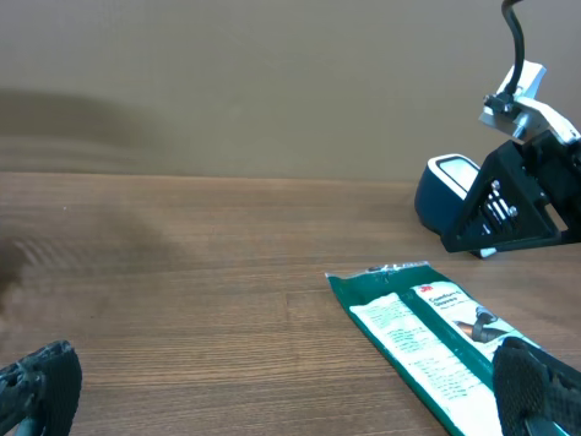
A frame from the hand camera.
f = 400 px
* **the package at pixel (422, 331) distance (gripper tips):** 283 mm
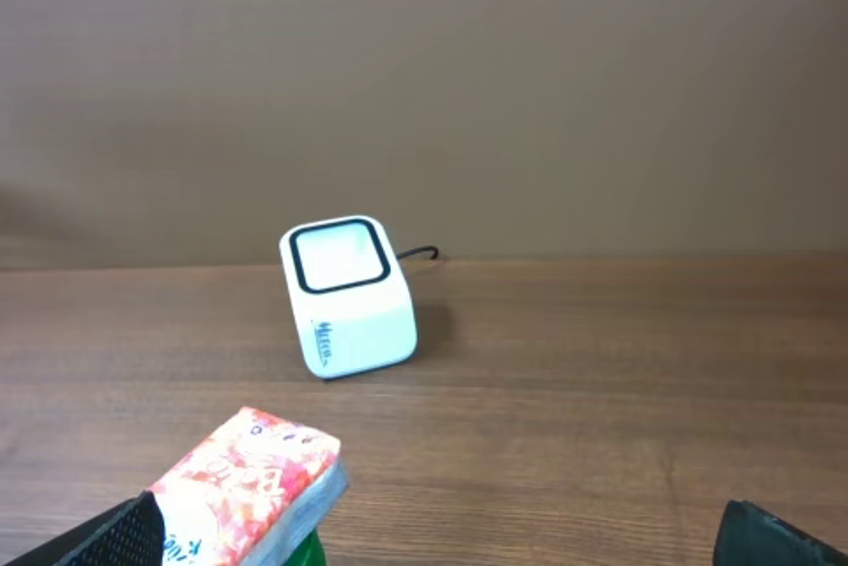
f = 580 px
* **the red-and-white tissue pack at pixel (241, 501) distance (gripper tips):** 114 mm
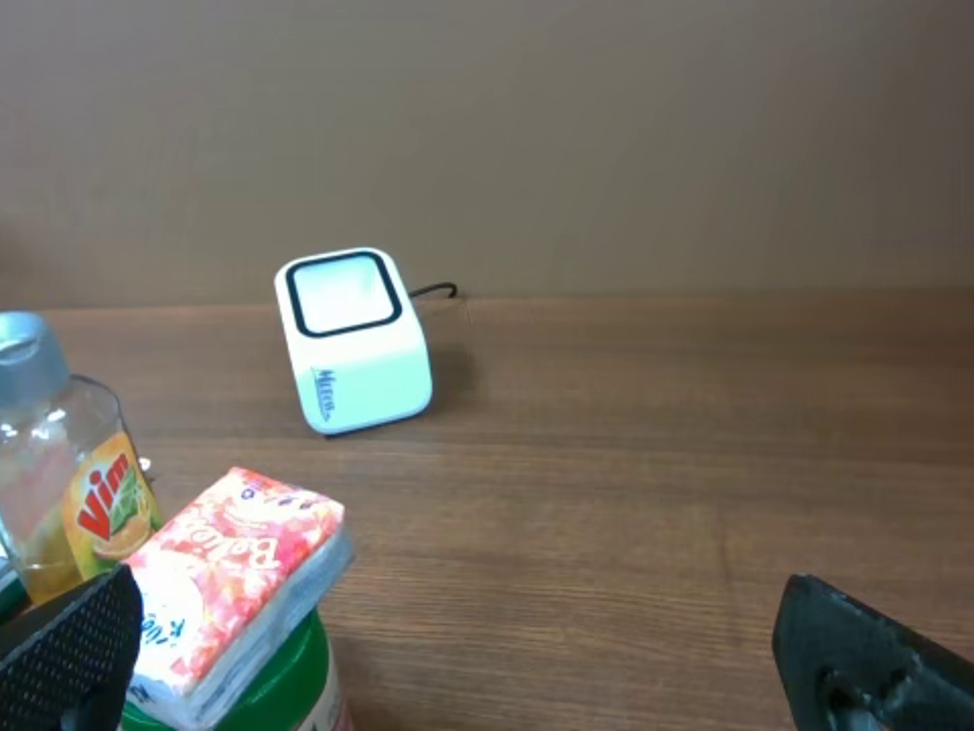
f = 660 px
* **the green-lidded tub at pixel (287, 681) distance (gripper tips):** 121 mm
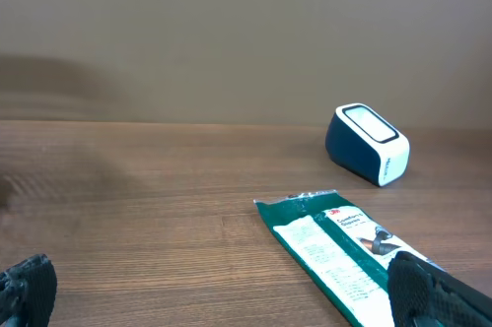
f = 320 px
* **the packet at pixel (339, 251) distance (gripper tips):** 280 mm
